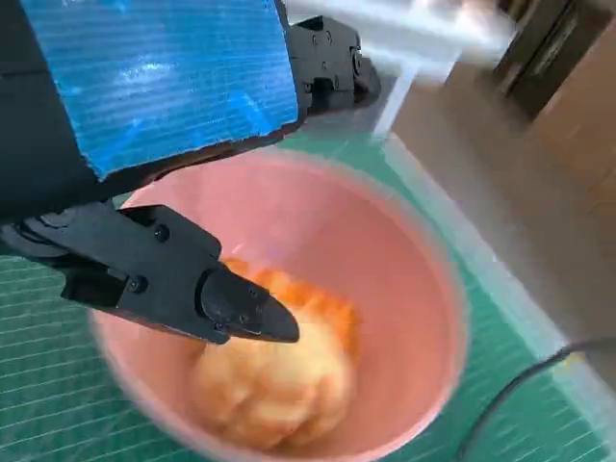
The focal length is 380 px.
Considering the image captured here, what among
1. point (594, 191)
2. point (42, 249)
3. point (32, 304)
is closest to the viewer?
point (42, 249)

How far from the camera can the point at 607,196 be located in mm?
1994

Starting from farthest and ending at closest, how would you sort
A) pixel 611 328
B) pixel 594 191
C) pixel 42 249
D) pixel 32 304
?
pixel 594 191
pixel 611 328
pixel 32 304
pixel 42 249

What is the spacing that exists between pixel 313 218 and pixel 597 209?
238.4cm

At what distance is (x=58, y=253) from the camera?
6.6 cm

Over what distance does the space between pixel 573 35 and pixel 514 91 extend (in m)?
0.45

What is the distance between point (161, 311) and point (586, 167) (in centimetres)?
257.7

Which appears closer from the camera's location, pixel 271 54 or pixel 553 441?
pixel 271 54

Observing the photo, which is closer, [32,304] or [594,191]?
[32,304]

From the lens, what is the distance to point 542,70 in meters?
2.45

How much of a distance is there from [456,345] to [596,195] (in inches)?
93.85

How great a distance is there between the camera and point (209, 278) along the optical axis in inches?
3.57

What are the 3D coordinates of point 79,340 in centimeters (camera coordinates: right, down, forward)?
(-14.6, 6.8, 24.0)

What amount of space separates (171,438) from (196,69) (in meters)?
0.21

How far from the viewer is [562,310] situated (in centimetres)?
140.7

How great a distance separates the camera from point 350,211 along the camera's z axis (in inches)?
10.93

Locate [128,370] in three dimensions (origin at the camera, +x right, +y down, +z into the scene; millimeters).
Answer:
(-75, 58, 159)

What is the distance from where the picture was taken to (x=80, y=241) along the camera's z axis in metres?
0.07

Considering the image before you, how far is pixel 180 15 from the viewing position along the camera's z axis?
2.40 inches

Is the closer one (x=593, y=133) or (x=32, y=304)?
(x=32, y=304)

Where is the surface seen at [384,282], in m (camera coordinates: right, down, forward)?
(0.054, 0.034, 0.262)

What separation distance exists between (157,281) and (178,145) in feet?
0.10

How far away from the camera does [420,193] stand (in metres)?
0.48
